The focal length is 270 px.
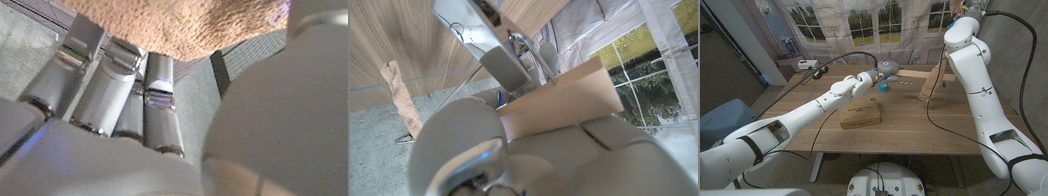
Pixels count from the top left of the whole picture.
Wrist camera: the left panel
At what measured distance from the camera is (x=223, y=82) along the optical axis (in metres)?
1.53

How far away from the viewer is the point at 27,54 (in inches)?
25.56

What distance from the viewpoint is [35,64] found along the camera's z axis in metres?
0.65

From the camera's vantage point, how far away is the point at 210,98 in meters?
1.44

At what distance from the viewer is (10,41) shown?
0.62 meters

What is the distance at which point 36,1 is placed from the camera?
0.53 metres

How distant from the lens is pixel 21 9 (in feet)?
1.76

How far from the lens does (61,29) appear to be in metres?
0.60
